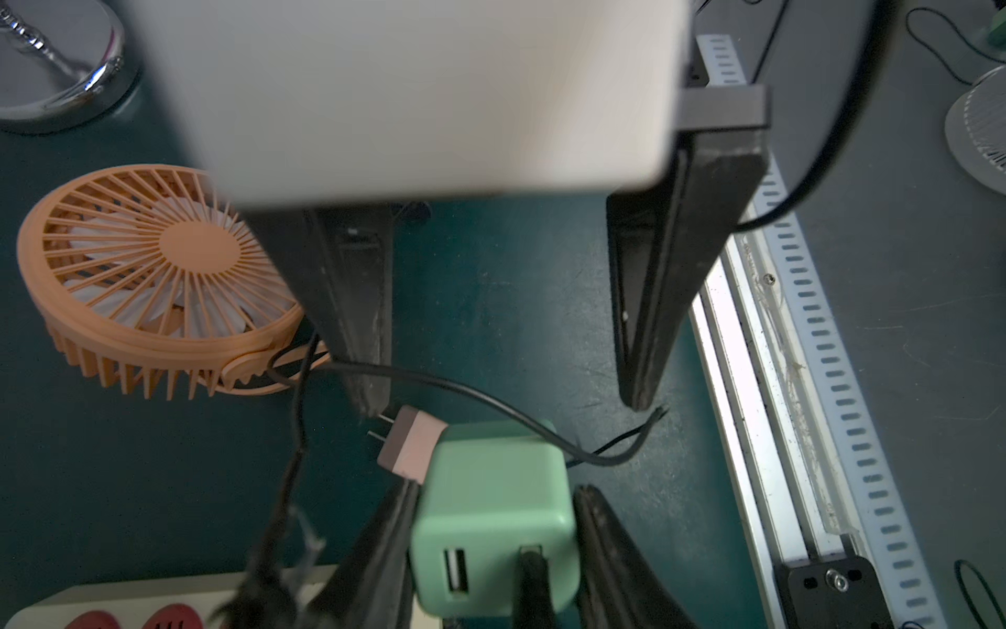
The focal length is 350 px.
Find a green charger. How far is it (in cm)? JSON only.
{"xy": [494, 501], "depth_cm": 8.1}
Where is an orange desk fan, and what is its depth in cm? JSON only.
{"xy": [159, 291], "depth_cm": 18.3}
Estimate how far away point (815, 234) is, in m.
0.342
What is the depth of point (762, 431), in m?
0.289
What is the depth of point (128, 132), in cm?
31.8
